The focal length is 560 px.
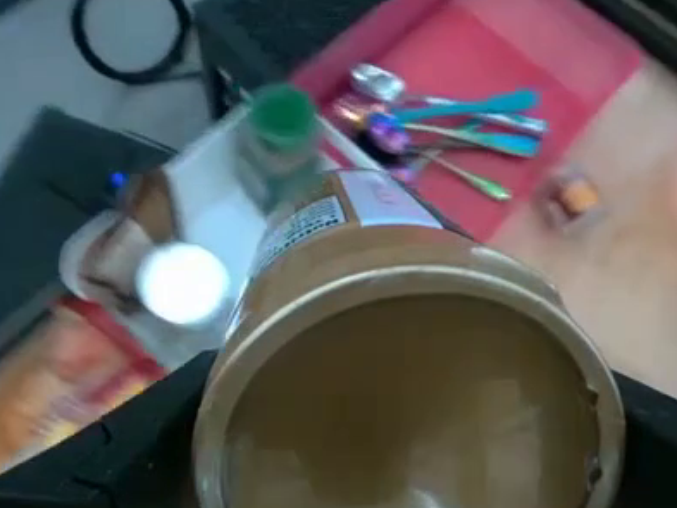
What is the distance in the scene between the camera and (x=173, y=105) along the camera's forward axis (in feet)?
4.602

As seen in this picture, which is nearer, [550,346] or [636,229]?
[550,346]

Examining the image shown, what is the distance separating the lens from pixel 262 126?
345mm

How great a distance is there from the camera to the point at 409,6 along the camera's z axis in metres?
0.487

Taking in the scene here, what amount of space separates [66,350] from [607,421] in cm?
29.0

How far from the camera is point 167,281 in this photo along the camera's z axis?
302 mm

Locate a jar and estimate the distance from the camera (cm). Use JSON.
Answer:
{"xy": [407, 408], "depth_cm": 8.4}

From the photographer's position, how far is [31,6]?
146.0 centimetres

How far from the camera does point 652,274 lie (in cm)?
46.8

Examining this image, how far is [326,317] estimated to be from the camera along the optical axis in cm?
7.7

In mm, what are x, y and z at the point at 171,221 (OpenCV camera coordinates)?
(-103, -20, 343)

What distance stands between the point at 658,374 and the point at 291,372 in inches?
17.60

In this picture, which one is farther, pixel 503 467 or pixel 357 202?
pixel 357 202

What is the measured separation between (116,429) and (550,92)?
52.9 centimetres

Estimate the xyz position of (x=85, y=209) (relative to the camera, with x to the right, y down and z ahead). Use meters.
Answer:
(-0.365, -0.064, 0.797)

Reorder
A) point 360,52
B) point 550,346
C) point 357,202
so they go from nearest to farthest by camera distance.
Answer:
1. point 550,346
2. point 357,202
3. point 360,52

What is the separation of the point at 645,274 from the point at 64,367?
0.440 m

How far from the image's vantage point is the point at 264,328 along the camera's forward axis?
0.070 metres
